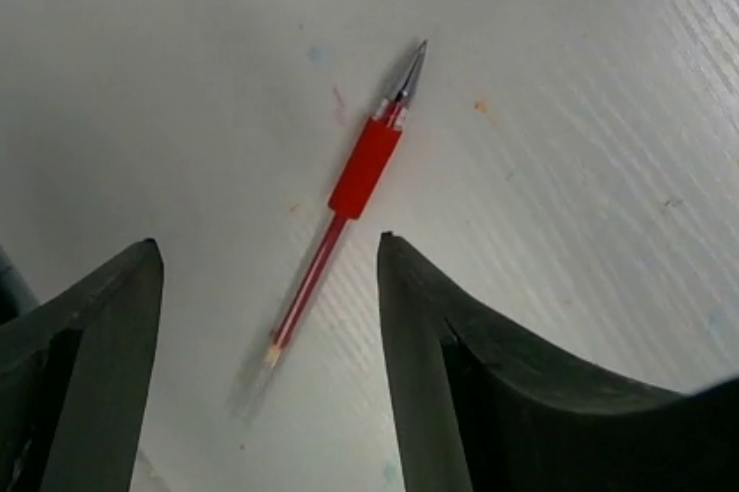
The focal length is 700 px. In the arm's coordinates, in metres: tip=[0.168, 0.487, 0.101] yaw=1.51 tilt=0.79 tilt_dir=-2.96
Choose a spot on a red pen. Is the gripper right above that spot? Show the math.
Red pen: pixel (373, 149)
Where the gripper would land: (326, 204)
Gap right in the picture ≈ 0.014 m
Gap up in the picture ≈ 0.017 m
Picture right, in the arm's axes = (cos(yaw), sin(yaw)) = (cos(1.51), sin(1.51)) = (0.061, 0.998)
Picture up, in the arm's axes = (-sin(yaw), cos(yaw)) = (-0.998, 0.061)
Move = gap right × picture right + gap up × picture up = 0.014 × (0.061, 0.998) + 0.017 × (-0.998, 0.061) = (-0.016, 0.015) m
Goal = tip + move = (0.168, 0.487) + (-0.016, 0.015) = (0.152, 0.502) m
Length of the move = √((-0.016)² + 0.015²) = 0.022 m
Lined up (within 0.02 m)? 0.022 ≥ 0.02, so no
